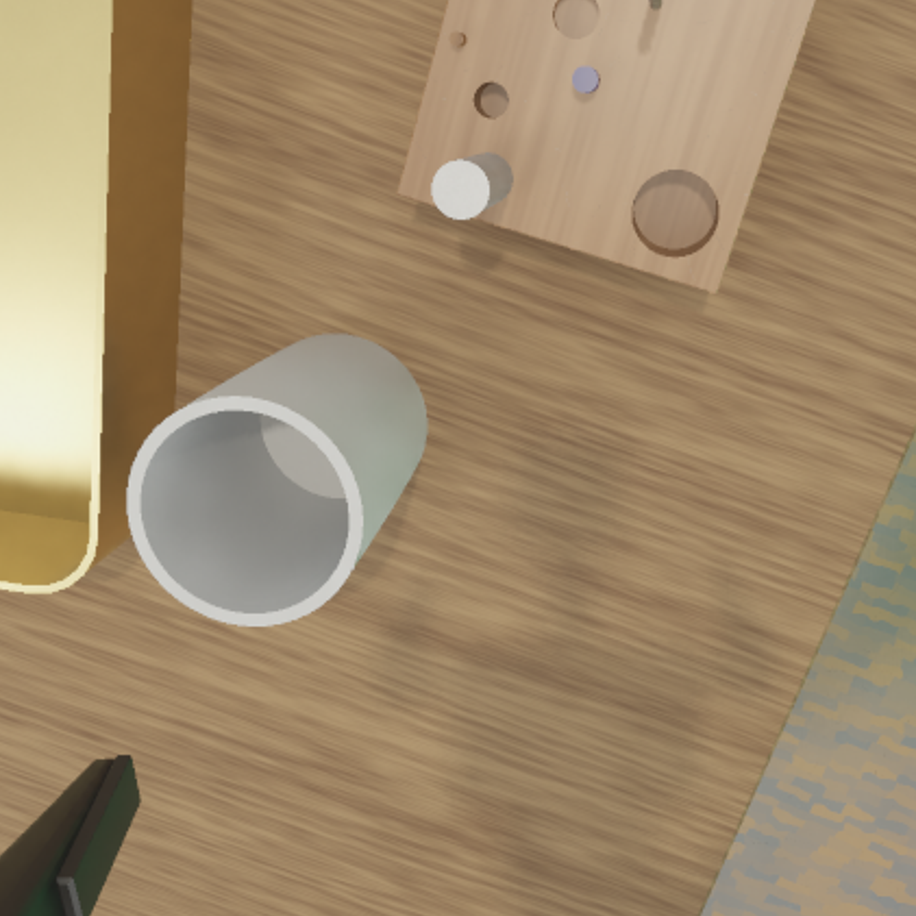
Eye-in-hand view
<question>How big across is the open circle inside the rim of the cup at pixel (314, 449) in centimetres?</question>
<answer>About 6.9 centimeters.</answer>
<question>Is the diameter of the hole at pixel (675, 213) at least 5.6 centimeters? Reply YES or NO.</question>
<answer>NO.</answer>
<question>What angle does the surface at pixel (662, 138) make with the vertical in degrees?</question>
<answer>About 90°.</answer>
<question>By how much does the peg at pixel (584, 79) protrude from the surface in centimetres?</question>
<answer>About 1.3 centimeters.</answer>
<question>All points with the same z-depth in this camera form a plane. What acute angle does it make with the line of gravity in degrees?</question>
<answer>About 71°.</answer>
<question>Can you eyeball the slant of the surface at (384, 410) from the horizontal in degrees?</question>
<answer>About 89°.</answer>
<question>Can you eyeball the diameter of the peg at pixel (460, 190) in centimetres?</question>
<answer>About 1.7 centimeters.</answer>
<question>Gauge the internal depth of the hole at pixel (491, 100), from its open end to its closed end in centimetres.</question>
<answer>About 1.7 centimeters.</answer>
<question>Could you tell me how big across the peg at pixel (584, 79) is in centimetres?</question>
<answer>About 0.8 centimeters.</answer>
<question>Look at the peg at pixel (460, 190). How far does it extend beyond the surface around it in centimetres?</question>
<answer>About 5.9 centimeters.</answer>
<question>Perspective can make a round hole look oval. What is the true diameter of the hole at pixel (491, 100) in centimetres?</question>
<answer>About 1.2 centimeters.</answer>
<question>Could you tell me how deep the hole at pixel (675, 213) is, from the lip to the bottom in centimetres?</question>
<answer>About 2.6 centimeters.</answer>
